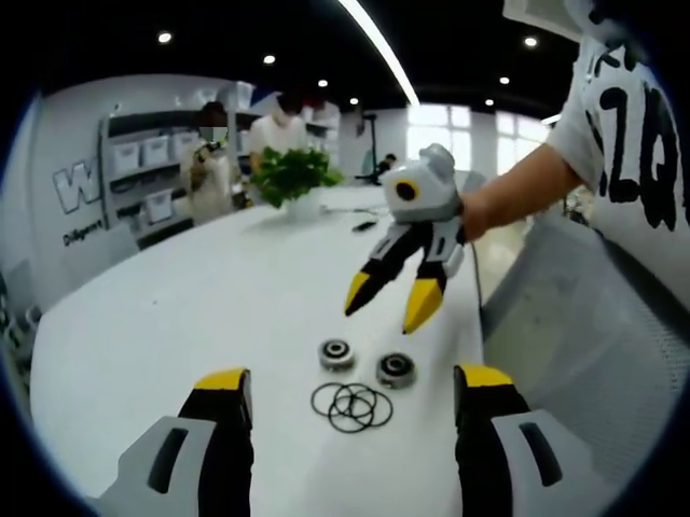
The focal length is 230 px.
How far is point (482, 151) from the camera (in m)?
3.793
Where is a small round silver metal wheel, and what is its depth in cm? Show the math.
Location: (336, 358)
Opposite edges: (318, 355), (354, 355)
Apparent size = 354 - 318 = 36 px
Physical size ~ 4.0 cm
Depth = focal length * physical size / apparent size = 230 * 4.0 / 36 = 25.6 cm
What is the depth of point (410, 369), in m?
0.216
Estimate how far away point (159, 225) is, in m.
1.552
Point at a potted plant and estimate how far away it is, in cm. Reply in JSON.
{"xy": [288, 177], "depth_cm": 76.1}
